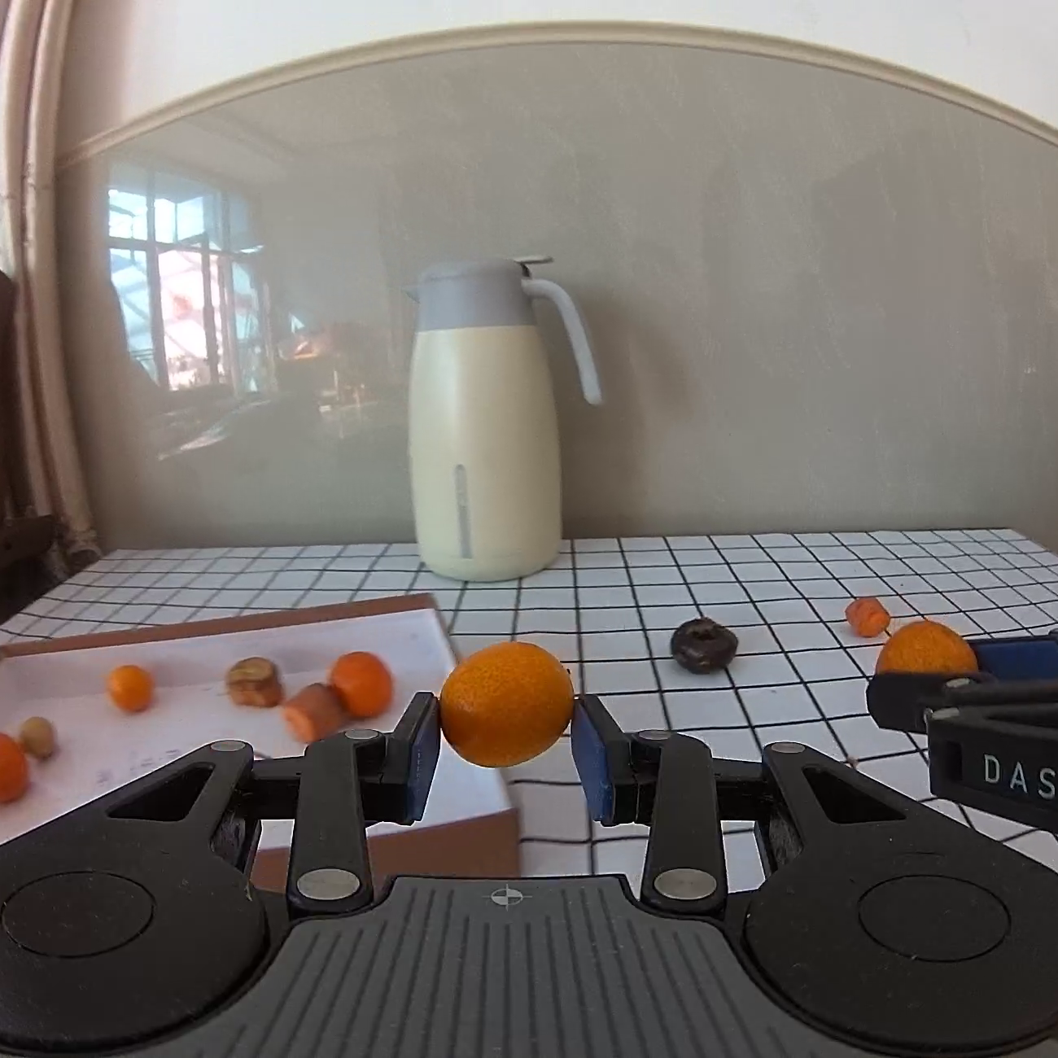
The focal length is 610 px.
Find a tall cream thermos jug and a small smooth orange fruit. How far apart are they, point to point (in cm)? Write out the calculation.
Tall cream thermos jug: pixel (483, 417), depth ~ 48.1 cm
Small smooth orange fruit: pixel (505, 703), depth ~ 14.1 cm
Gap across the image ~ 15.2 cm
Depth gap = 48.1 - 14.1 = 34.0 cm
Straight-line distance = sqrt(gap across the image**2 + depth gap**2) = sqrt(15.2**2 + 34.0**2) = 37.2 cm
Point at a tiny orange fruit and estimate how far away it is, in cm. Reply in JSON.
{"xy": [130, 684], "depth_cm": 33.3}
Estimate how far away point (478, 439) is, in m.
0.486
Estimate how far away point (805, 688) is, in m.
0.346
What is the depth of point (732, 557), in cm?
55.5
